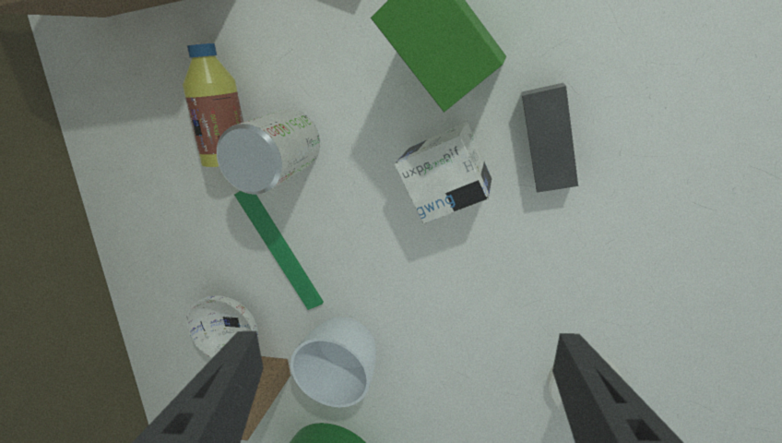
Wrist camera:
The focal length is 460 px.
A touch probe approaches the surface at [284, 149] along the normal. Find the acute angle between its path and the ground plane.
~0°
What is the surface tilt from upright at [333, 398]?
~2°
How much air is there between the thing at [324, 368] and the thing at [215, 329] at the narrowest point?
~6.9 cm
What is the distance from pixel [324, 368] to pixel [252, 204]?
~25.8 cm
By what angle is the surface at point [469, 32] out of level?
~1°
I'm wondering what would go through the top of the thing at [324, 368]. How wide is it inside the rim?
~10.2 cm
